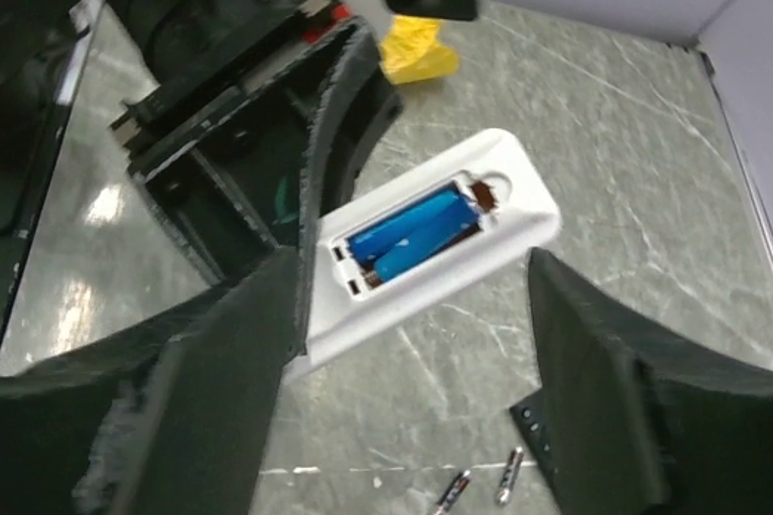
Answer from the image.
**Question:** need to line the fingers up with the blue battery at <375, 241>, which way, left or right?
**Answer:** Aligning the TCP with the blue battery at <375, 241> requires a shift to the left.

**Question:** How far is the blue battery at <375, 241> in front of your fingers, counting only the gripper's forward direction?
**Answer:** Counting only the direction the gripper points, the blue battery at <375, 241> is ahead of the jaw tips by 0.037 m.

